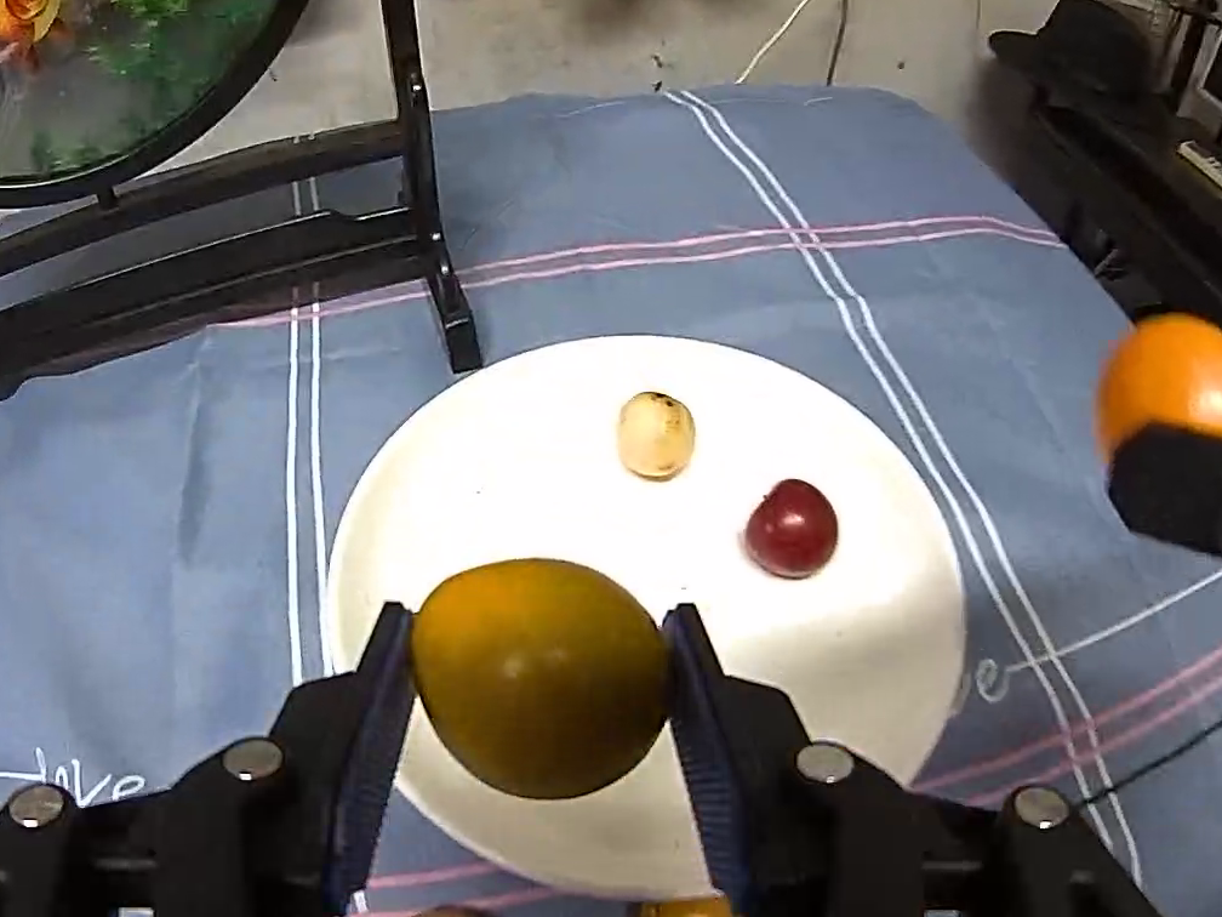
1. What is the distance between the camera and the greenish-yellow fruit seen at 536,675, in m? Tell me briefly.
From the lens, the greenish-yellow fruit seen at 536,675 is about 0.099 metres away.
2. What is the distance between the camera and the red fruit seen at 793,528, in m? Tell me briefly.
From the lens, the red fruit seen at 793,528 is about 0.287 metres away.
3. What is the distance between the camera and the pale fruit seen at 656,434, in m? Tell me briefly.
From the lens, the pale fruit seen at 656,434 is about 0.323 metres away.
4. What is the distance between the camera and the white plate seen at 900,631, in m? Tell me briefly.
From the lens, the white plate seen at 900,631 is about 0.275 metres away.
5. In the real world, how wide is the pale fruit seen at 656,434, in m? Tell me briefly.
The breadth of the pale fruit seen at 656,434 is about 0.035 metres.
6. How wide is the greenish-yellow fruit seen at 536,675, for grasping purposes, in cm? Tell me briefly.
To grasp the greenish-yellow fruit seen at 536,675, the gripper must open about 3.8 centimetres.
